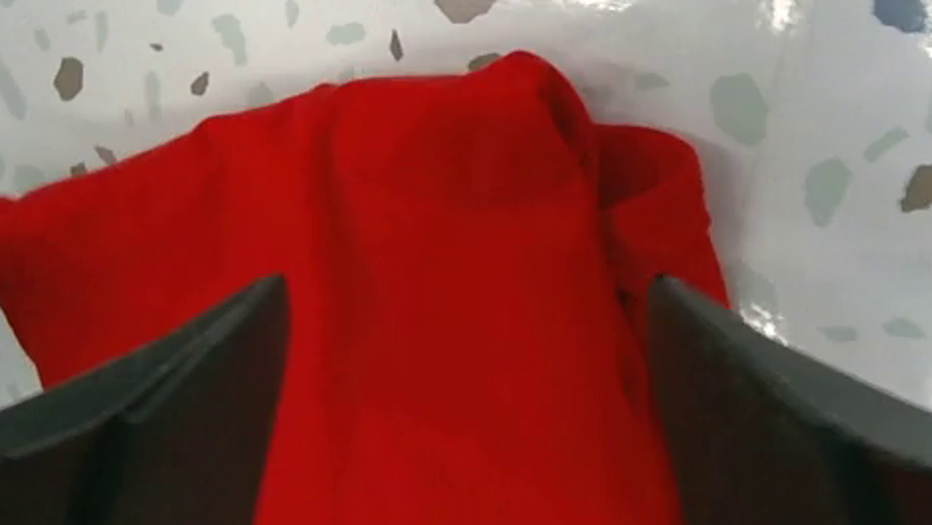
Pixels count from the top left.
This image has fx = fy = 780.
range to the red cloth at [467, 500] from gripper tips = 10.8 cm
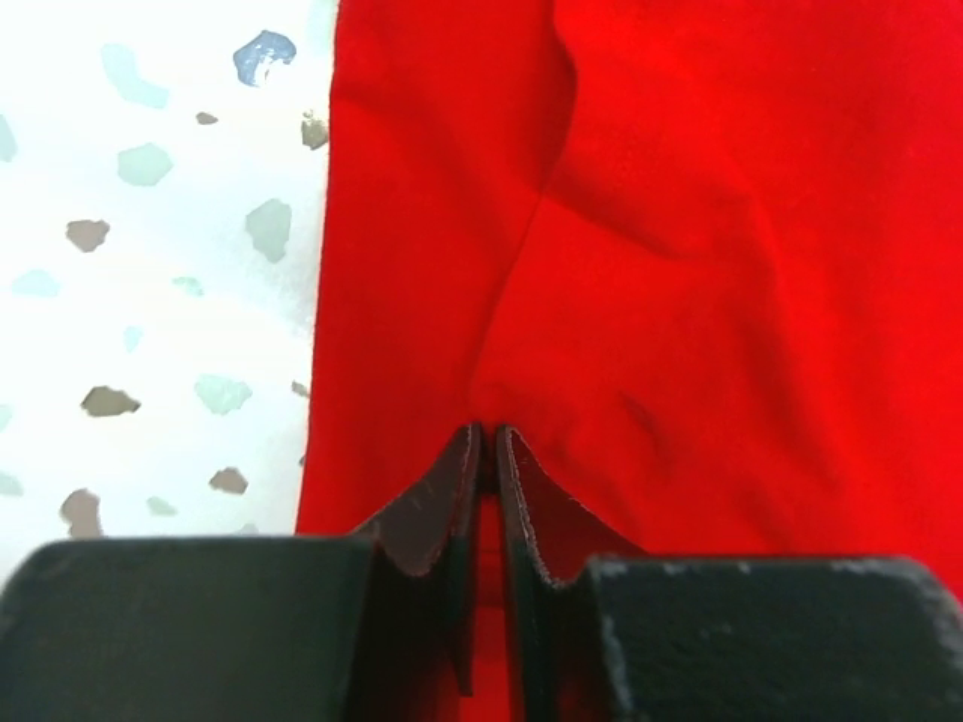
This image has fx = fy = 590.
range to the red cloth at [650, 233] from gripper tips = 6.4 cm
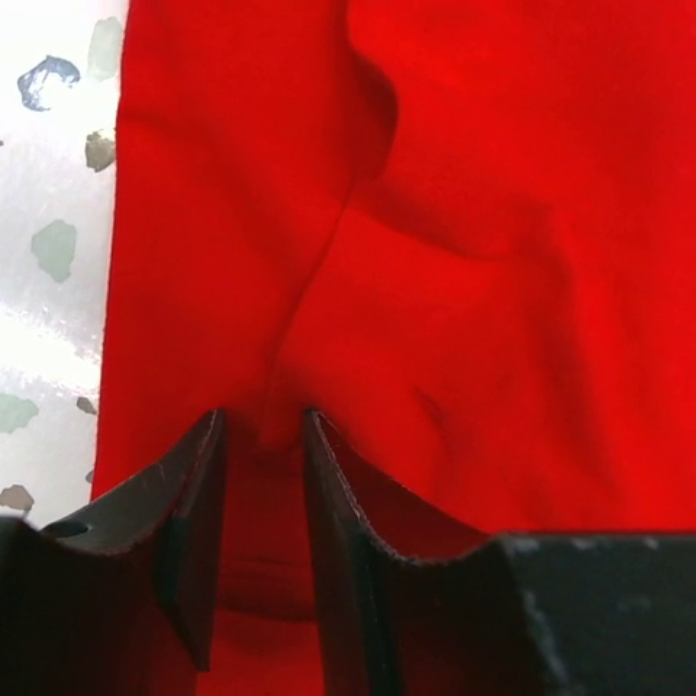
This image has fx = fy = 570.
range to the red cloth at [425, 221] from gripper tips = 6.5 cm
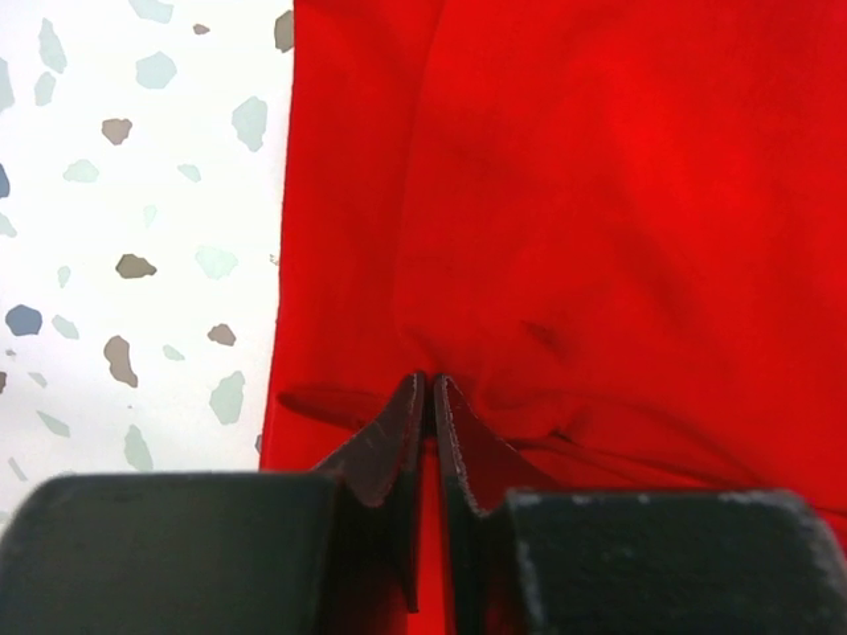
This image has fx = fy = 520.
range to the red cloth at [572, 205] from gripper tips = 6.4 cm
